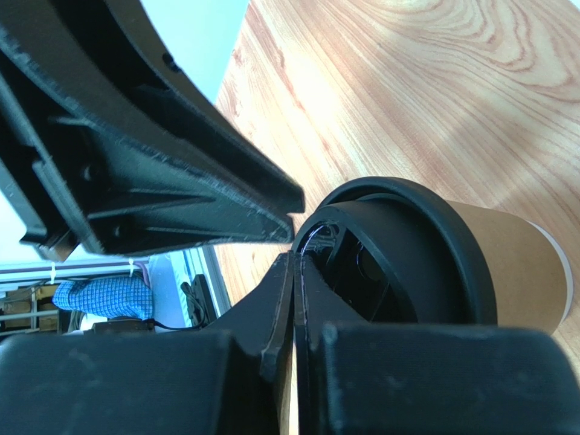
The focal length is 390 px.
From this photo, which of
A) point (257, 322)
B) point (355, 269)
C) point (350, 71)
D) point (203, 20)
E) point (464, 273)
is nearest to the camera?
point (257, 322)

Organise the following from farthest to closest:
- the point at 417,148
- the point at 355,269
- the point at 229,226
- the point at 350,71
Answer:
the point at 350,71 → the point at 417,148 → the point at 229,226 → the point at 355,269

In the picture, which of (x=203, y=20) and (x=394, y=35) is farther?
(x=203, y=20)

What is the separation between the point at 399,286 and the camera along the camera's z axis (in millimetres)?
111

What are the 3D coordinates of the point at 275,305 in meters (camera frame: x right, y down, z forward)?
(-0.003, 0.021, 0.093)

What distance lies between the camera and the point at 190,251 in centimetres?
59.7

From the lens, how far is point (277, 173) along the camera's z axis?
0.545ft

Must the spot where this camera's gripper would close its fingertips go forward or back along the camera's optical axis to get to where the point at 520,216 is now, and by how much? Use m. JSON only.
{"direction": "forward", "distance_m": 0.033}

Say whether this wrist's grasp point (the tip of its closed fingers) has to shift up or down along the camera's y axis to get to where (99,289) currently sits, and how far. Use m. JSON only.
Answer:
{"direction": "down", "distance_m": 0.128}

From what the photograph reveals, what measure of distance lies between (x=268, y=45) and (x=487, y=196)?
0.927 ft

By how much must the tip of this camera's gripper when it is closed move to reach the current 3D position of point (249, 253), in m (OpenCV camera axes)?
(-0.046, 0.023, 0.281)

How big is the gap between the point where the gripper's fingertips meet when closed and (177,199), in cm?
5.1

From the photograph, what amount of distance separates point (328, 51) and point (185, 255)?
402 mm

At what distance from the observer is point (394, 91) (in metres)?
0.250

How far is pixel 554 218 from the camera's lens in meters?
0.170

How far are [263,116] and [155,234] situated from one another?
10.17 inches

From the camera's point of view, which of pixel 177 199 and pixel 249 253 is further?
pixel 249 253

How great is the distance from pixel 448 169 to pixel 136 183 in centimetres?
16.2

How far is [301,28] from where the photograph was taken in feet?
1.115

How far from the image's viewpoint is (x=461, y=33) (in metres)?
0.208

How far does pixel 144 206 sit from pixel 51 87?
53 mm

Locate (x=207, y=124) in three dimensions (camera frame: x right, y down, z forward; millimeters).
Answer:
(-33, -37, 156)

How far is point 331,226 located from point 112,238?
0.093m

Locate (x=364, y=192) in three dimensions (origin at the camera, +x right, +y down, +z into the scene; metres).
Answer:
(0.028, -0.009, 0.146)

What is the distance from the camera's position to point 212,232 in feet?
0.550

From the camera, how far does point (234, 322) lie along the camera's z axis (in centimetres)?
8.3

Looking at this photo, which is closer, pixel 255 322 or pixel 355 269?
pixel 255 322
